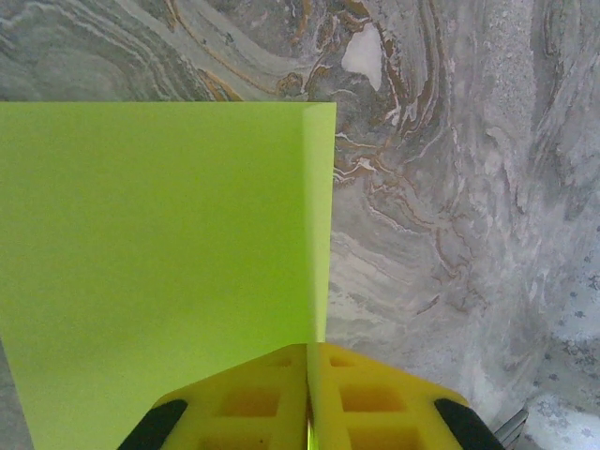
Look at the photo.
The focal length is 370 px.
Q: For the spot at pixel (315, 88) and the spot at pixel (558, 233), whose distance to the camera is larger?
A: The spot at pixel (558, 233) is farther.
Q: Along the viewing direction, how far away is the spot at pixel (276, 255)?
A: Its depth is about 11.5 centimeters.
Q: Tell me if the spot at pixel (563, 388) is nearer to the camera than 50 centimeters. Return a boolean.
A: False
Q: which is deeper the spot at pixel (256, 214) or the spot at pixel (123, 97)
A: The spot at pixel (256, 214) is more distant.
Q: Tell me how far into the scene the spot at pixel (225, 129) sits, measured from the camera.
A: Roughly 9.4 centimeters from the viewpoint.
Q: What is the Euclidean distance between the spot at pixel (315, 88) and the spot at pixel (276, 255)?
A: About 5.3 centimeters.
